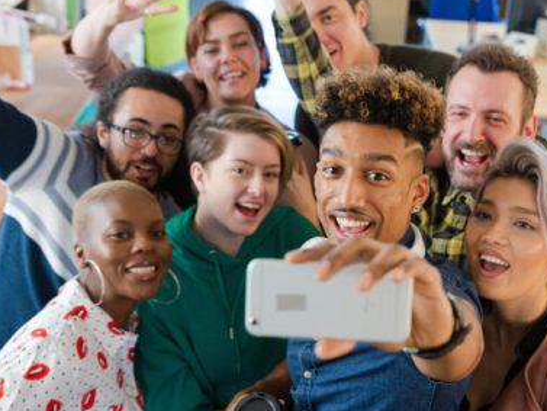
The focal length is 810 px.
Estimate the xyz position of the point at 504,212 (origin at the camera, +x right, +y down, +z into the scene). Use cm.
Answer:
(47, 1, 164)

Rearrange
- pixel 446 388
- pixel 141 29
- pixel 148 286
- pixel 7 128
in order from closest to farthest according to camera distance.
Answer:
pixel 446 388 → pixel 148 286 → pixel 7 128 → pixel 141 29

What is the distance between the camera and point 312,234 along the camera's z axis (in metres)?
1.94

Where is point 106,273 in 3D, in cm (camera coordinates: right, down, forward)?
(-33, 13, 161)

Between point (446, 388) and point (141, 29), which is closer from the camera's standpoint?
point (446, 388)

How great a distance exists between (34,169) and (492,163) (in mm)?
1100

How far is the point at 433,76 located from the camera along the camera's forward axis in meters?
2.78

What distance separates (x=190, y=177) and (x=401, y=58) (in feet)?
3.59

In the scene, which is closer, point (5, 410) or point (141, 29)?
point (5, 410)

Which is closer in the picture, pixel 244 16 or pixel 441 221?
pixel 441 221

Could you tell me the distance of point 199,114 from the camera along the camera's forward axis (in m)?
2.28

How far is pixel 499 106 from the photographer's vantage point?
78.4 inches

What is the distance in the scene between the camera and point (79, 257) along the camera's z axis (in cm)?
167

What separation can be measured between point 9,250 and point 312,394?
3.10 ft

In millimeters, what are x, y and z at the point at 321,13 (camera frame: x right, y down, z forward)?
(158, -631, 2673)

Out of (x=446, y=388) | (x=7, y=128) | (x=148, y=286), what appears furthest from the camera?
(x=7, y=128)

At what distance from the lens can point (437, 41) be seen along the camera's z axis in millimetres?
5300

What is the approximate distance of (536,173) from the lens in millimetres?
1627

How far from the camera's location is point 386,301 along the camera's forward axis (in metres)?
1.00

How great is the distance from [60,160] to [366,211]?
3.08 ft

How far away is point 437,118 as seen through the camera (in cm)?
155

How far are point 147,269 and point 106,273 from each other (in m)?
0.08

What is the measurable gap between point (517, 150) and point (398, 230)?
354mm
